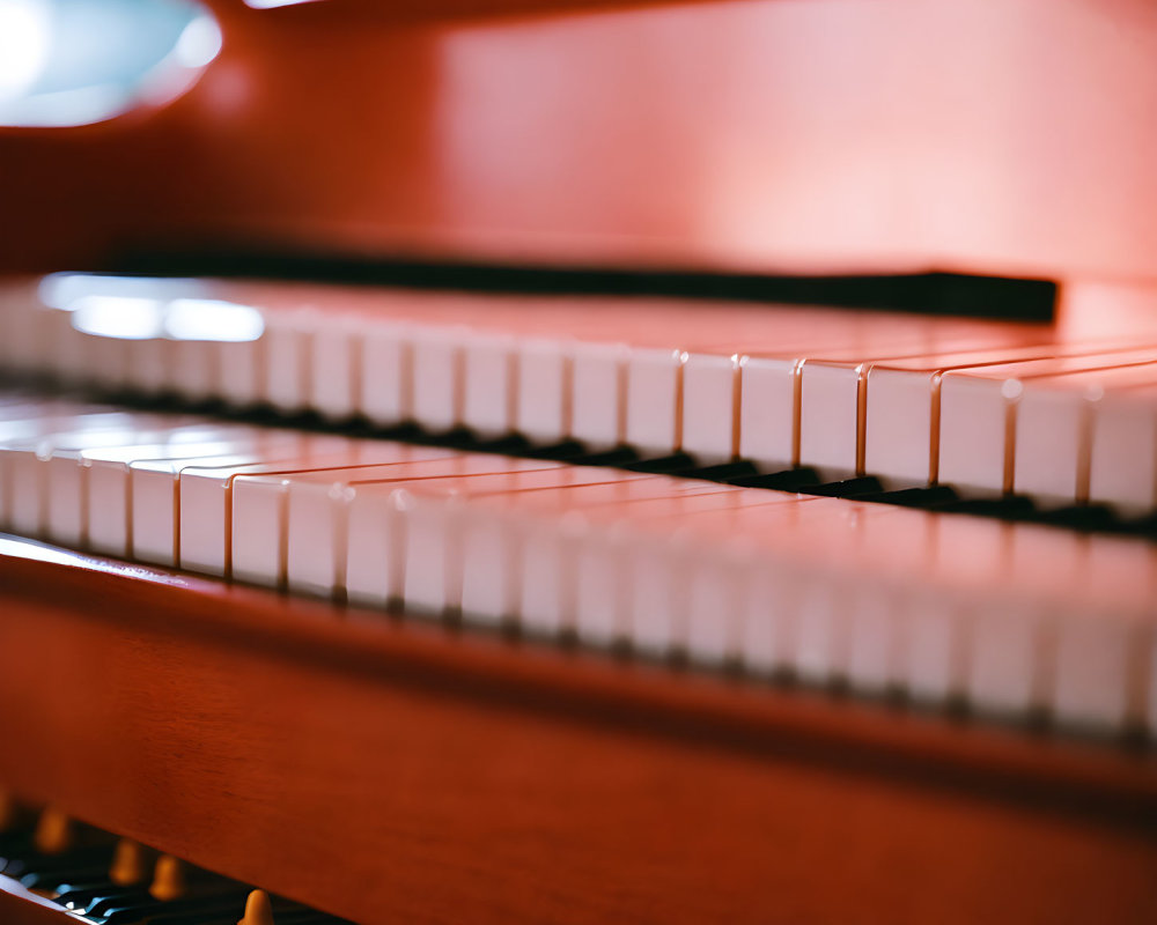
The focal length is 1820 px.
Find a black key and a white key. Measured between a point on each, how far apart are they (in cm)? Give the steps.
Black key: pixel (992, 508), depth ≈ 38.4 cm
White key: pixel (222, 496), depth ≈ 41.2 cm
Gap across the image ≈ 16.8 cm
Depth gap = 41.2 − 38.4 = 2.8 cm
Total distance = √(gap across the image² + depth gap²) = √(16.8² + 2.8²) = 17.0 cm
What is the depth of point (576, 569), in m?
0.369
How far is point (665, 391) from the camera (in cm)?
43.5
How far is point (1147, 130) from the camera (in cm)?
45.3
